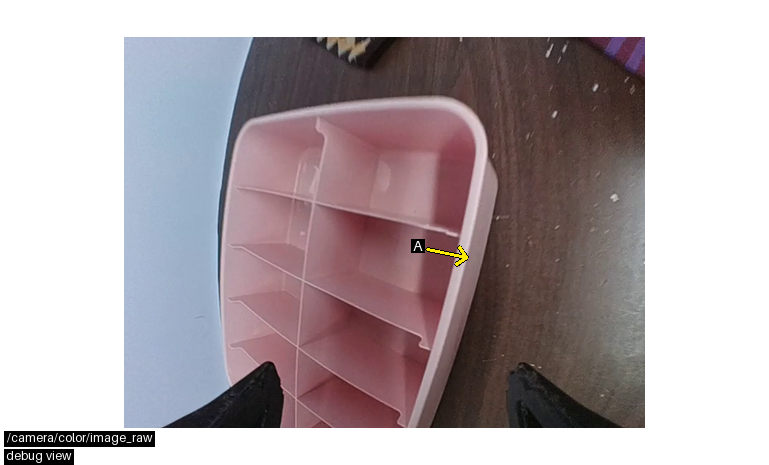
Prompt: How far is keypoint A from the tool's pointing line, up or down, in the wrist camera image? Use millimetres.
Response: 33 mm up.

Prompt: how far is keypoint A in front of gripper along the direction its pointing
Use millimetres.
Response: 39 mm.

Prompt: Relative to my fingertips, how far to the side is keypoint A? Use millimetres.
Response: 31 mm to the right.

